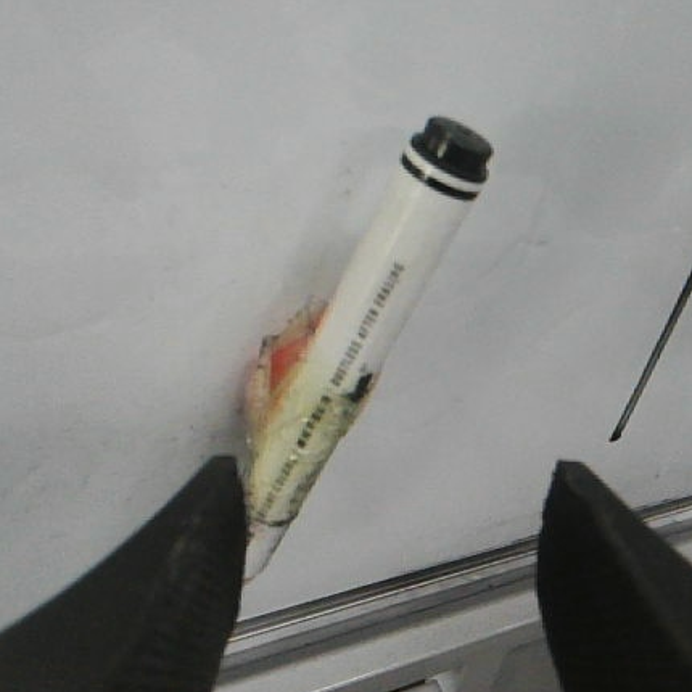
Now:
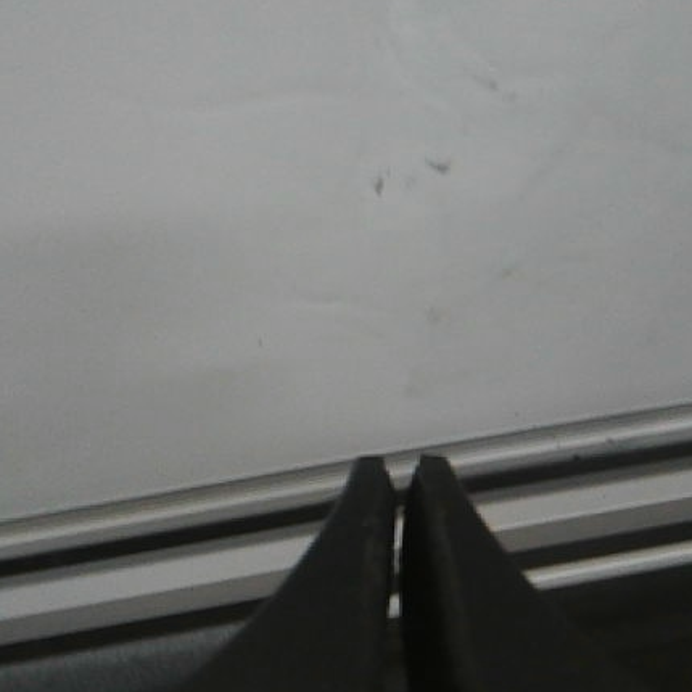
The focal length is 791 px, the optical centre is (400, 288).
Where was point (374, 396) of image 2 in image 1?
out of view
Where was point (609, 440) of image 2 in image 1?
out of view
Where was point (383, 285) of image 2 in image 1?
out of view
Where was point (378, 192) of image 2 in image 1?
out of view
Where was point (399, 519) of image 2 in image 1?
on the gripper
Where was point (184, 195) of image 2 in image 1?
out of view
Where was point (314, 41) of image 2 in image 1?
out of view
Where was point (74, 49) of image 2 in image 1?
out of view
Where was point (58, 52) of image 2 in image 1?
out of view
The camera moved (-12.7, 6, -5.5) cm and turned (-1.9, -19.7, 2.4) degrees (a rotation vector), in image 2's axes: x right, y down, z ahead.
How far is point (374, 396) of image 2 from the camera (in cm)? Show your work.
In image 1: out of view, so can't triangulate
Estimated depth ~ 27.6 cm
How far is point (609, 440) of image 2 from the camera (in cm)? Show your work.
In image 1: out of view, so can't triangulate
Estimated depth ~ 30.4 cm
